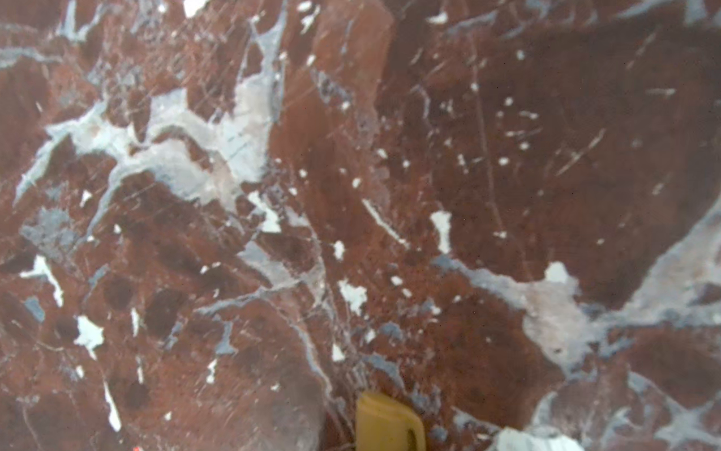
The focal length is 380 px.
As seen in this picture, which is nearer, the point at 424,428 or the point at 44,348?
the point at 424,428

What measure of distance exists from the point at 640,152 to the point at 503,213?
3.3 cm

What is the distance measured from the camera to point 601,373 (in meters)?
0.089

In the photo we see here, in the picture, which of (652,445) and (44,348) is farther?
(44,348)

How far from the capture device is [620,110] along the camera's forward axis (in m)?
0.091

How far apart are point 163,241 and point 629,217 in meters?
0.122

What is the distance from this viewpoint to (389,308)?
3.88 inches

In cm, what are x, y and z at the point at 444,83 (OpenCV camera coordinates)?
(2.1, -3.3, 9.9)

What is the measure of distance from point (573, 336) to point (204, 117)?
4.39 inches

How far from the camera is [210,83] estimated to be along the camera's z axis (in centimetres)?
11.1

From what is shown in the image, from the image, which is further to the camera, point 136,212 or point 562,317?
point 136,212

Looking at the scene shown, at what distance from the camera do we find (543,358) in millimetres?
91

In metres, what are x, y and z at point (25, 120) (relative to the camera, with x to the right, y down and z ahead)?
(-0.102, -0.030, 0.121)

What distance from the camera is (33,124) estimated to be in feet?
0.396

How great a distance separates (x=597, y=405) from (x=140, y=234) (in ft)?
0.426

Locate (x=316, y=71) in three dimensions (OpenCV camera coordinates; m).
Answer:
(-0.012, -0.038, 0.105)

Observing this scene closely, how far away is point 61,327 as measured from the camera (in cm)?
11.6

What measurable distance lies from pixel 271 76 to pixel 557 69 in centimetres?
7.3

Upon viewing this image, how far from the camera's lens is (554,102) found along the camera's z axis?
9.4cm

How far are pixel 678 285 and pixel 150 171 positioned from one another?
140 mm

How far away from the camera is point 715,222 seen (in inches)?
3.39
